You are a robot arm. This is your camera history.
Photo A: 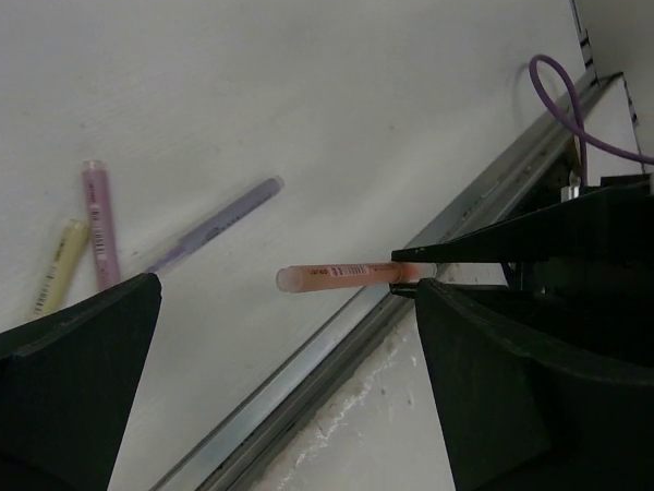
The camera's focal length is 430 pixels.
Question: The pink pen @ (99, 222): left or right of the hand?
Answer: Left

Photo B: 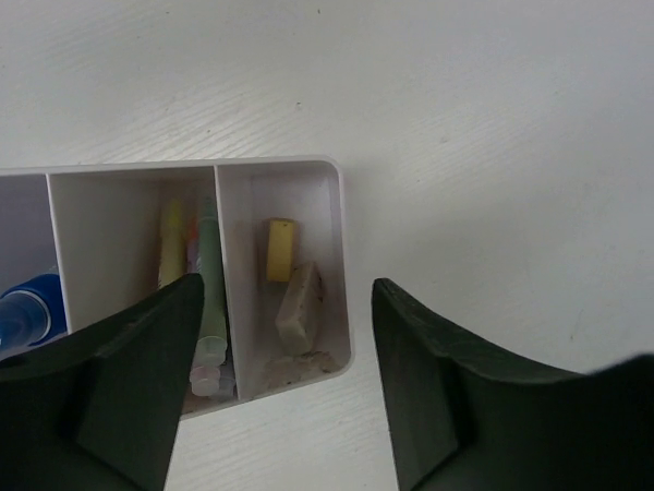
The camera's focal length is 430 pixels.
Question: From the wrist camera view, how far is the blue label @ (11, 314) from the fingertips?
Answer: 8.8 cm

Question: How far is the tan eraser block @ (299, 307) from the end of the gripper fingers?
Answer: 5.0 cm

